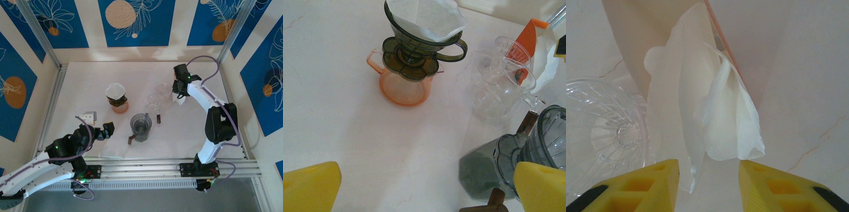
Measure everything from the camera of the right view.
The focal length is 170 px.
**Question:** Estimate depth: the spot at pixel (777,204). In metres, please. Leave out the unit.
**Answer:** 0.054

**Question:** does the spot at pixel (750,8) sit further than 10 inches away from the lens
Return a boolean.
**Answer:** False

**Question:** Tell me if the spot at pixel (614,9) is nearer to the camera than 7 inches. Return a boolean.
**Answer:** False

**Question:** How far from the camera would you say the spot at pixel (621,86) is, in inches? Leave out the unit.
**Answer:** 8.6

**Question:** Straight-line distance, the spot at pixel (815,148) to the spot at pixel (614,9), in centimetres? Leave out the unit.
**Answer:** 30.4

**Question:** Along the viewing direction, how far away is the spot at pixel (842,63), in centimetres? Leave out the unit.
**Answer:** 20.3

